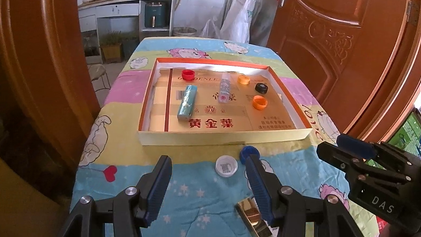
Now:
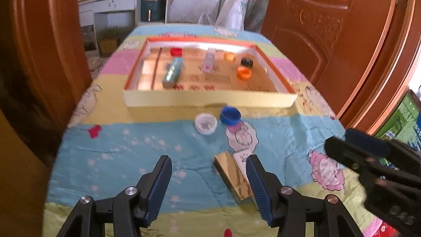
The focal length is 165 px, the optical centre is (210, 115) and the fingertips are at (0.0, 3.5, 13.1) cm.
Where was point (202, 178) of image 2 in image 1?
[224, 222]
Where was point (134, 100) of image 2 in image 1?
[150, 139]
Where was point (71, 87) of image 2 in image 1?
[78, 120]
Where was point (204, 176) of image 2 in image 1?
[227, 220]
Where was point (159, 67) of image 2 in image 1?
[172, 95]
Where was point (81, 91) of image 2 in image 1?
[89, 122]
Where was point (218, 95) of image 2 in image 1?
[238, 135]
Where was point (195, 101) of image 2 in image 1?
[214, 141]
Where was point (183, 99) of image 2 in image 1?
[201, 139]
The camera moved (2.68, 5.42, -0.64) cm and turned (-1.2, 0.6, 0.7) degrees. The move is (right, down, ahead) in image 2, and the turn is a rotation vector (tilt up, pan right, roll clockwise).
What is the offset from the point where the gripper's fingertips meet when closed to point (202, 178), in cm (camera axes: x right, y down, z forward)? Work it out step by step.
Match in image 1: (224, 222)
Lens distortion: too large to triangulate
Depth ~ 18.1 cm
Right of the camera ~ -0.9 cm
Down from the camera ~ 7.2 cm
From the fingertips = (right, down, depth) - fingertips = (-0.9, 7.2, 18.1) - (0.0, 3.5, 13.1) = (-0.9, 3.7, 5.0) cm
Between the fingers? no
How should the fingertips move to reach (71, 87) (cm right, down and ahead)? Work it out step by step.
Match in image 1: (78, 120)
Lens distortion: too large to triangulate
Depth ~ 20.5 cm
Right of the camera ~ -23.9 cm
Down from the camera ~ -4.8 cm
From the fingertips = (right, down, depth) - fingertips = (-23.9, -4.8, 20.5) - (0.0, 3.5, 13.1) = (-23.9, -8.3, 7.4) cm
Between the fingers? no
